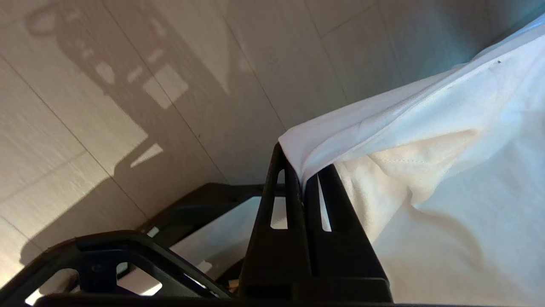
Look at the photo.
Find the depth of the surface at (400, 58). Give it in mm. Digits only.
855
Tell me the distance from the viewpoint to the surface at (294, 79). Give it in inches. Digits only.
29.3
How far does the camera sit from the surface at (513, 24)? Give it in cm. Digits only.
101.2
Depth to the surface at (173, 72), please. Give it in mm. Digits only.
646
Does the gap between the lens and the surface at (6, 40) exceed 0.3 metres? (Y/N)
Y
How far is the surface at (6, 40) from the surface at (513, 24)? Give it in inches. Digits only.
59.4
